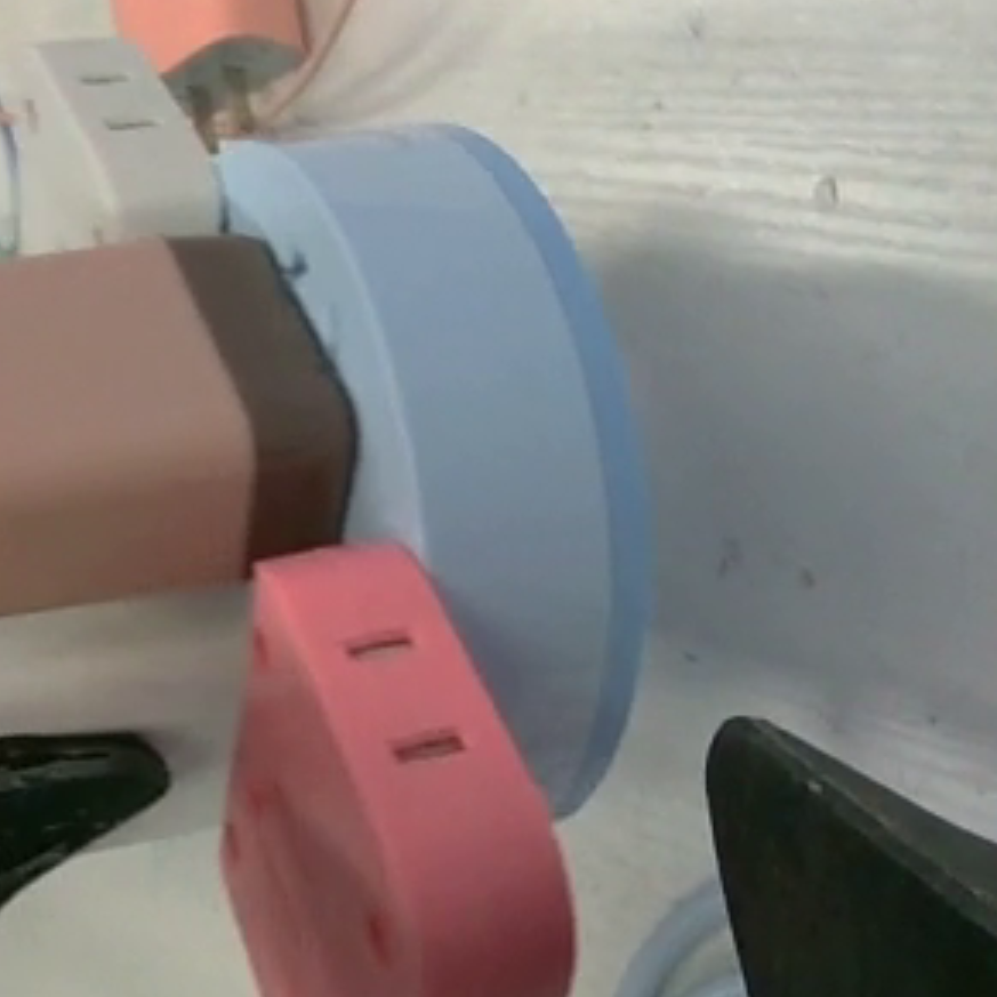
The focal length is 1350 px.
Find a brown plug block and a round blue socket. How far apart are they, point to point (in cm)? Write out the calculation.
Brown plug block: at (135, 412), depth ≈ 14.7 cm
Round blue socket: at (433, 265), depth ≈ 15.2 cm
Gap in the image plane ≈ 3.7 cm
Depth gap = 15.2 - 14.7 = 0.5 cm
Distance = sqrt(gap in the image plane^2 + depth gap^2) = sqrt(3.7^2 + 0.5^2) = 3.7 cm
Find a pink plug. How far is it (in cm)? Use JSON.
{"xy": [392, 865], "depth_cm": 12.0}
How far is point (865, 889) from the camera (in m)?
0.106
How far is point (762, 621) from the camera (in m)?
0.242
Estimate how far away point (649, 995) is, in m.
0.264
